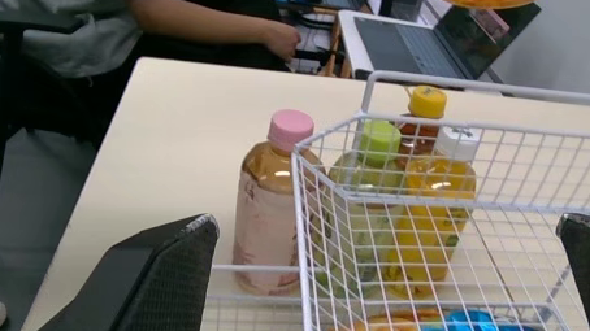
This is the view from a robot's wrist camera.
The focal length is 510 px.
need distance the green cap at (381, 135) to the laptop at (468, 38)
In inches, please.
approx. 35.1 inches
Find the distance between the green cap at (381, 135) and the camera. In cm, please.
approx. 34.0 centimeters
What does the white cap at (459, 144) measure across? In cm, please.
approx. 3.0 centimeters
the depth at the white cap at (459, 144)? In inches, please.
approx. 13.9 inches
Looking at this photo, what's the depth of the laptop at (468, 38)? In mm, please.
approx. 1144 millimeters
